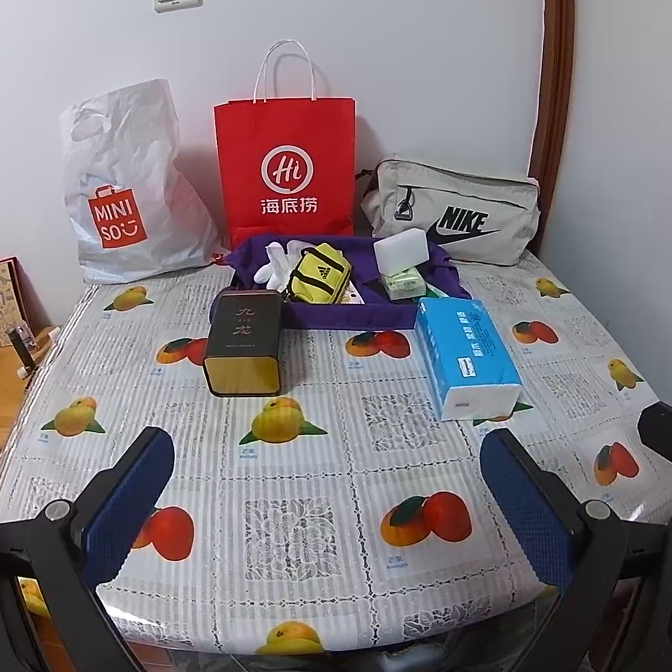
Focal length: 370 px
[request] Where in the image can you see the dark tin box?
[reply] (246, 342)
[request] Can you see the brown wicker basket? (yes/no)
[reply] No.
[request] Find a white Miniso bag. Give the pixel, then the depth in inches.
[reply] (123, 190), 18.1 inches
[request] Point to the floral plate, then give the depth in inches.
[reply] No floral plate visible.
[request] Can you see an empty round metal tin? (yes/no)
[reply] No.
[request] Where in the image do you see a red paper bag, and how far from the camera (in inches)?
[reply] (285, 166), 22.4 inches
